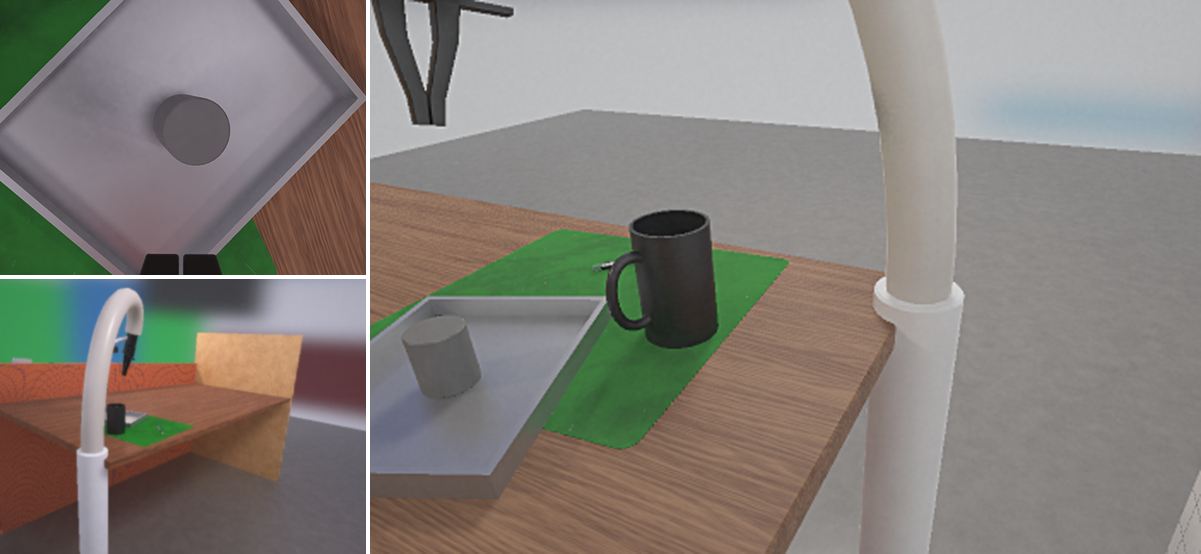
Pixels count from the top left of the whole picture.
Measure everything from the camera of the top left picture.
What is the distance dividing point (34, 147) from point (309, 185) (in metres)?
0.229

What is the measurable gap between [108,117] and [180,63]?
6.8cm

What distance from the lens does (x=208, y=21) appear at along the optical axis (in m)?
0.304

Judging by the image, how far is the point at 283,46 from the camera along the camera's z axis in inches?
12.58

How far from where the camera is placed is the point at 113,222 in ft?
1.025

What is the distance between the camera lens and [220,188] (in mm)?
326

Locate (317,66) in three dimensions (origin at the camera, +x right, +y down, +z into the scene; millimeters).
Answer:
(110, -58, 328)

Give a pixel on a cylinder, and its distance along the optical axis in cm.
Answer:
(191,128), 25.9 cm

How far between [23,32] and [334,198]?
0.945ft

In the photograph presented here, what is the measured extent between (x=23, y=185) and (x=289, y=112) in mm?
214

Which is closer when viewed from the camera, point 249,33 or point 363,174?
point 249,33

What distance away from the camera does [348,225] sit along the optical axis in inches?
14.21

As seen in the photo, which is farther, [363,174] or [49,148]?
[363,174]

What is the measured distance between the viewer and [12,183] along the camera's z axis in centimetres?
27.5

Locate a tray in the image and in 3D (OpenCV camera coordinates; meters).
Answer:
(112, 147), at (-0.054, 0.008, 0.304)

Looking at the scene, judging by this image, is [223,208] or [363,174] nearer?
[223,208]

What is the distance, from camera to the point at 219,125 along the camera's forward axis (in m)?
0.263

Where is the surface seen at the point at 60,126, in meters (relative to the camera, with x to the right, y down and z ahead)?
(-0.090, -0.008, 0.293)

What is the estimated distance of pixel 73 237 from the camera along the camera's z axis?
0.289 metres
